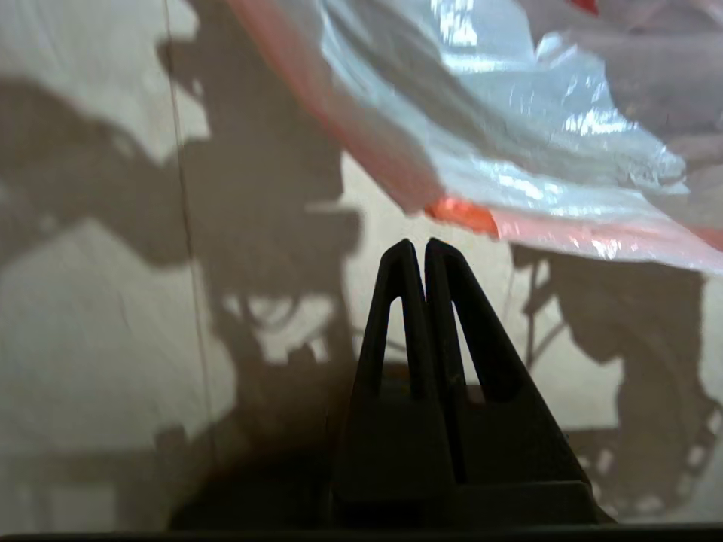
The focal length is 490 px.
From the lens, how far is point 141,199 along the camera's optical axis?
0.423 metres

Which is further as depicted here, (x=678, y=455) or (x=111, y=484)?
(x=678, y=455)

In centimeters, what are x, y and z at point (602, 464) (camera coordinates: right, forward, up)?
(31.8, 62.8, -25.6)

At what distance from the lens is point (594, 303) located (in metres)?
0.517

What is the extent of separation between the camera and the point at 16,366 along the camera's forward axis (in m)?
0.478

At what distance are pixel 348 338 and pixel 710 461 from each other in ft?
1.806

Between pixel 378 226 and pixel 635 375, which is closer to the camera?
pixel 378 226

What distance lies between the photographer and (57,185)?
1.348 ft

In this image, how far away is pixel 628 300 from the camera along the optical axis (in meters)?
0.520

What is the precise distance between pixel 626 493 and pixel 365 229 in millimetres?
542

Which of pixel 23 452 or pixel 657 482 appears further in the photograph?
pixel 657 482

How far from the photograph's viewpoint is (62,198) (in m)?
0.416

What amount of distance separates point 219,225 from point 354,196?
12.3cm

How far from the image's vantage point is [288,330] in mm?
491

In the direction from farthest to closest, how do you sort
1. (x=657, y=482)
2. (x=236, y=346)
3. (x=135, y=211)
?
(x=657, y=482), (x=236, y=346), (x=135, y=211)

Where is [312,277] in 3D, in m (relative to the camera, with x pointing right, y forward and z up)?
(-0.046, 0.469, -0.006)

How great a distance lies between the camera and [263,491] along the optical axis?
1.707ft

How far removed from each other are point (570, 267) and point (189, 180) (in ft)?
1.229

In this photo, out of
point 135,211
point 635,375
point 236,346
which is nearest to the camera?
point 135,211

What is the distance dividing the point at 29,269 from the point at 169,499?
0.307m

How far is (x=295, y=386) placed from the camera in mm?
521

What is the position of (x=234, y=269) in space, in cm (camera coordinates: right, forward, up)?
(-11.8, 45.9, 0.2)

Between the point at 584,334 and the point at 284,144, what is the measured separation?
37.8 centimetres
